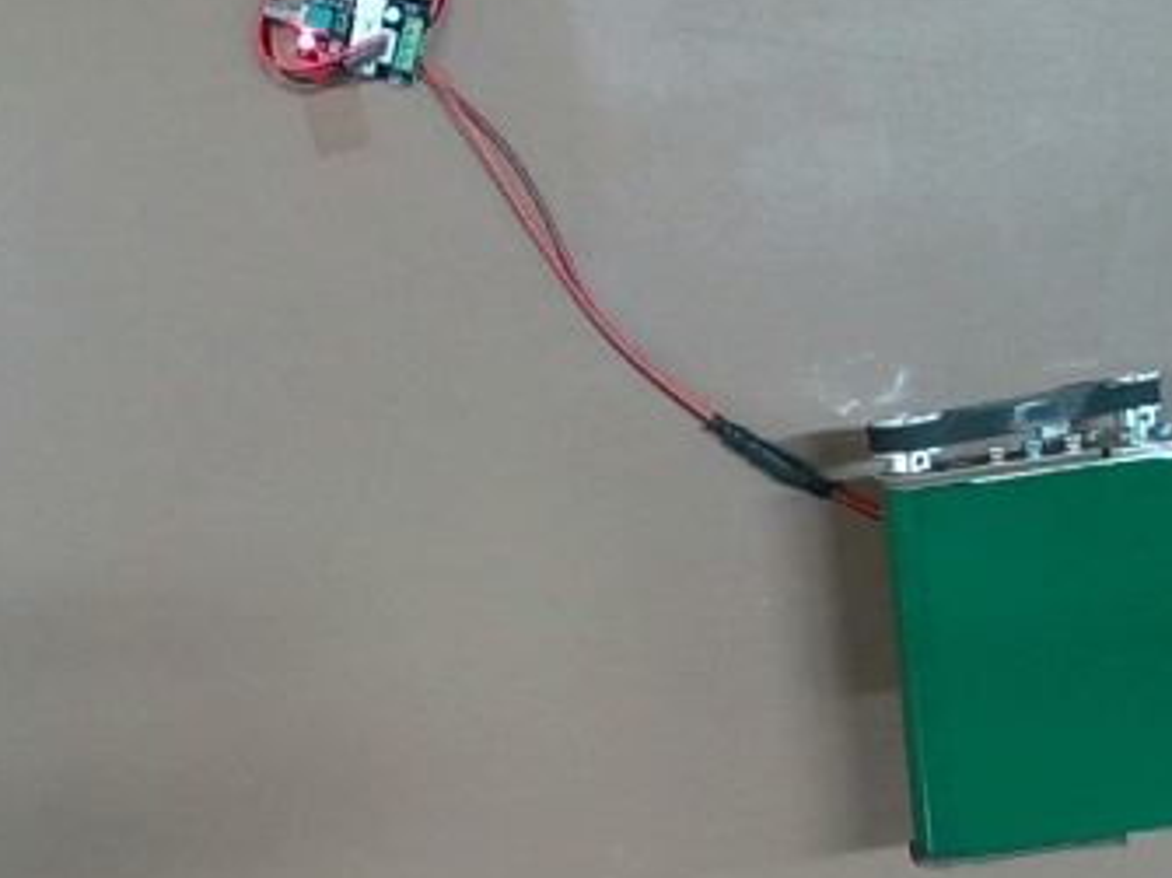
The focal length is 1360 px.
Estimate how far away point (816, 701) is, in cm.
59.6
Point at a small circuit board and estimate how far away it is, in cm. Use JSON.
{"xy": [344, 8], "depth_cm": 54.1}
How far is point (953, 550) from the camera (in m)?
0.515
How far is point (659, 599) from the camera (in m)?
0.591
